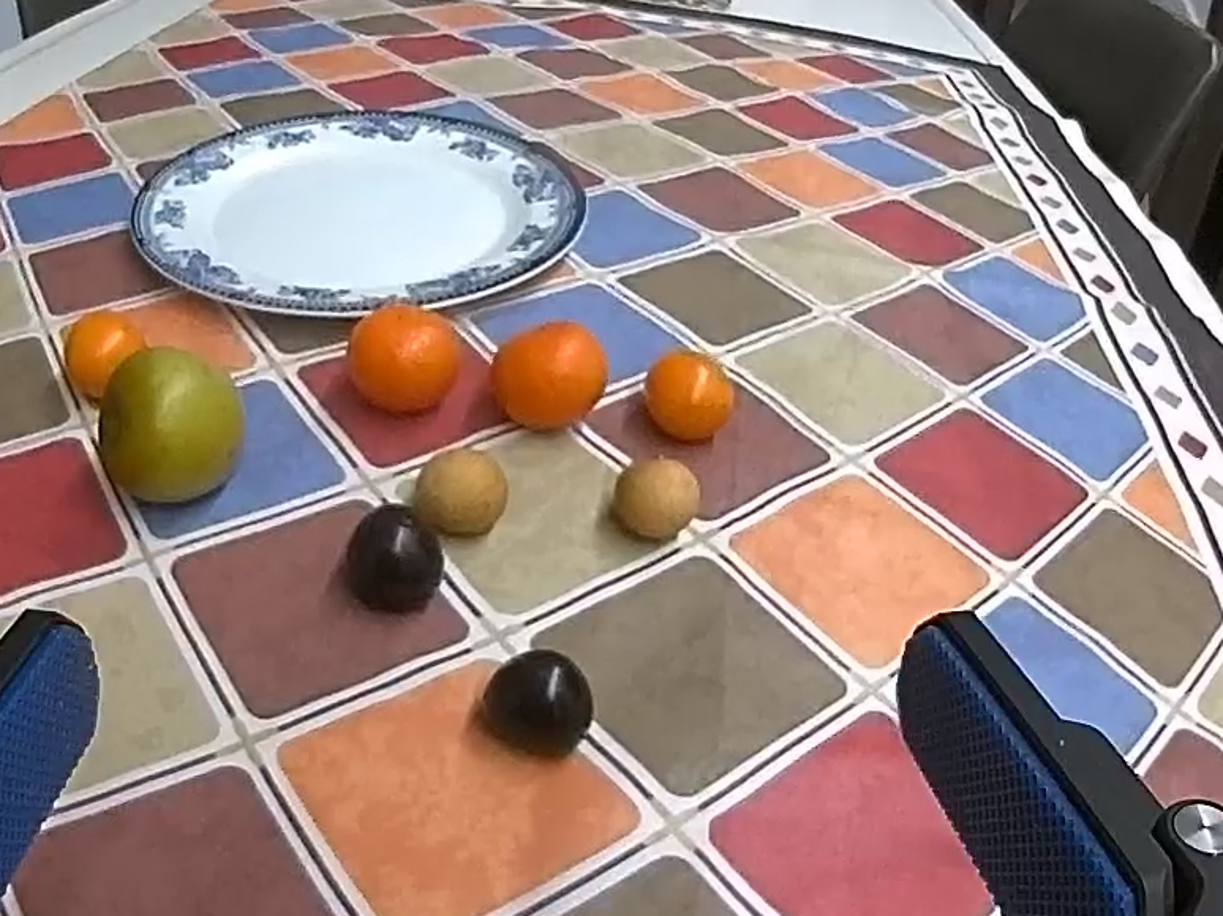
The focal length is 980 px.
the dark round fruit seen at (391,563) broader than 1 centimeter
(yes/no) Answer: Yes.
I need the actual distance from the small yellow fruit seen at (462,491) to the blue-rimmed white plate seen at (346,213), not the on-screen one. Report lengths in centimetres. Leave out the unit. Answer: 22
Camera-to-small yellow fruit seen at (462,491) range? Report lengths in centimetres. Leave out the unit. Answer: 29
